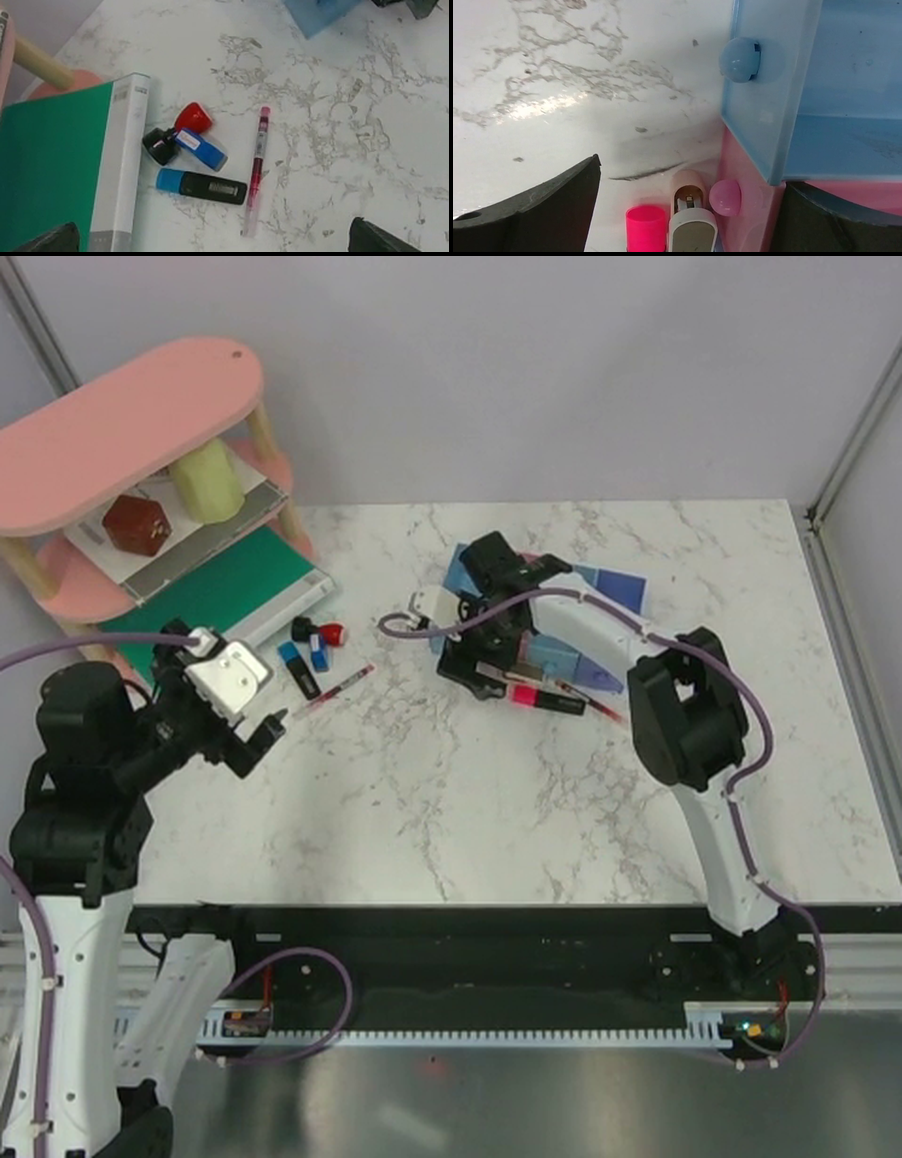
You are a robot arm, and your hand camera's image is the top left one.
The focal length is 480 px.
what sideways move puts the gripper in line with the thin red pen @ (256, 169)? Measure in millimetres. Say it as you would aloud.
forty-three millimetres to the right

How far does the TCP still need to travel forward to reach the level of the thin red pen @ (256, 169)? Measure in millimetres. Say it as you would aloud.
two hundred thirty-six millimetres

